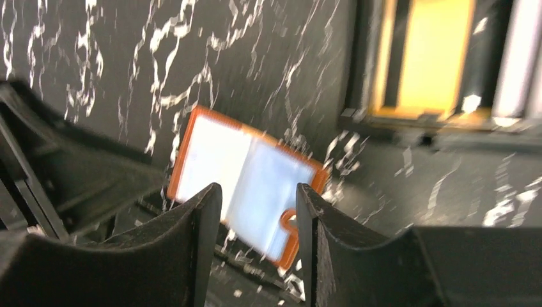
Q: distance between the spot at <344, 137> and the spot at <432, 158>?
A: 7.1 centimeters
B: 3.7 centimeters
A
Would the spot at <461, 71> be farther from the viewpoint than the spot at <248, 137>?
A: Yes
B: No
B
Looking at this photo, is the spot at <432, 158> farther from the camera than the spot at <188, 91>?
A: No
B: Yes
A
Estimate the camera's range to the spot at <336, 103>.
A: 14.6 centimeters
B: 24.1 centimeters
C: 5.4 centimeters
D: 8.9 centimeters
B
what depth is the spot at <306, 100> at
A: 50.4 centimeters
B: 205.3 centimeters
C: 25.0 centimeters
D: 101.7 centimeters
C
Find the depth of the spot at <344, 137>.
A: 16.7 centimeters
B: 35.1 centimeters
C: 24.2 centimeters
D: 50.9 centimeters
C
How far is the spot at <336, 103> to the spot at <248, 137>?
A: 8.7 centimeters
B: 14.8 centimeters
A
